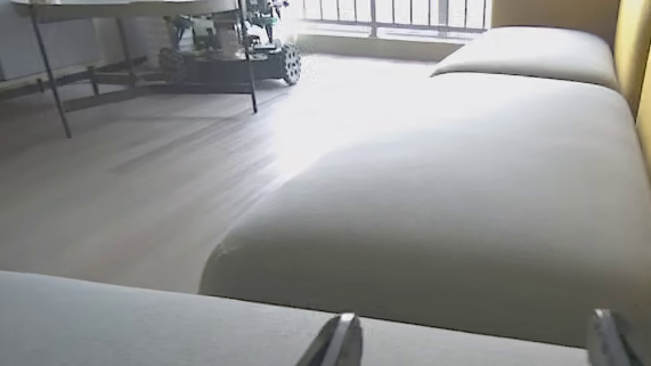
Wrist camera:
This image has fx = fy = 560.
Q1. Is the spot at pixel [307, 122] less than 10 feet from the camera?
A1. yes

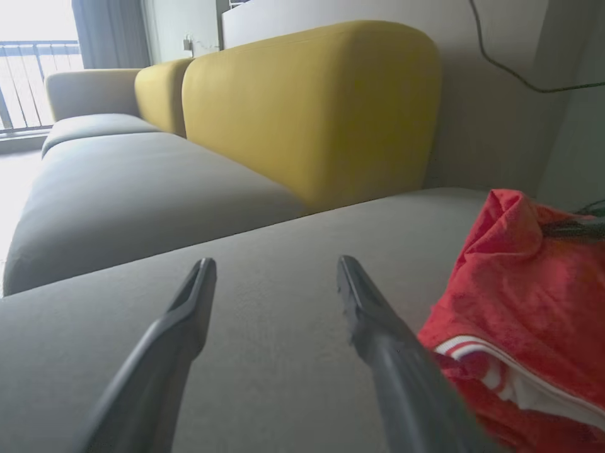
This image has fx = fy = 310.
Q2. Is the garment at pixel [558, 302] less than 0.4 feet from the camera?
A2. no

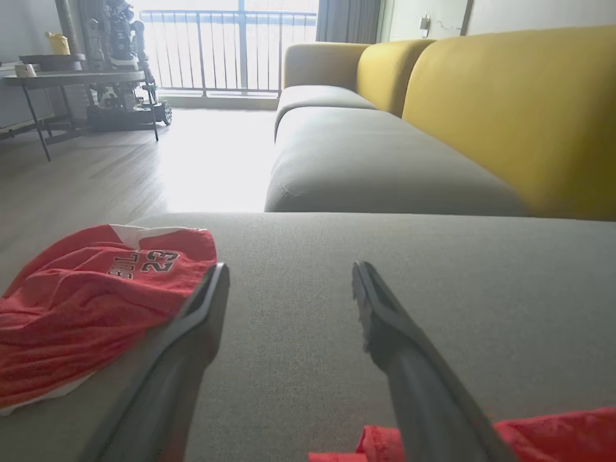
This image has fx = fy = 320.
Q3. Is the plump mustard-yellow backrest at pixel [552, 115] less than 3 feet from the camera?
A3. yes

